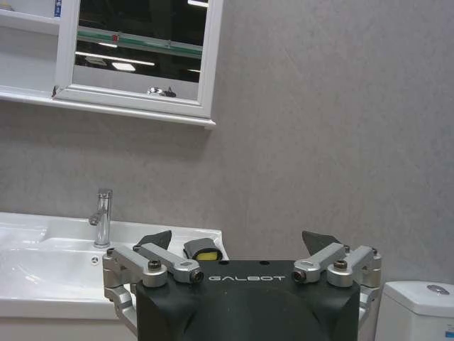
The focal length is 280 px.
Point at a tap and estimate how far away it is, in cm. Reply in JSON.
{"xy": [103, 241], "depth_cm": 91.2}
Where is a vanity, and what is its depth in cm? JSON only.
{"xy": [126, 58], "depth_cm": 88.5}
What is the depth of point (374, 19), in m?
1.055
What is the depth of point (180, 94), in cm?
91.4
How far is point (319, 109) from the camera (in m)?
1.056
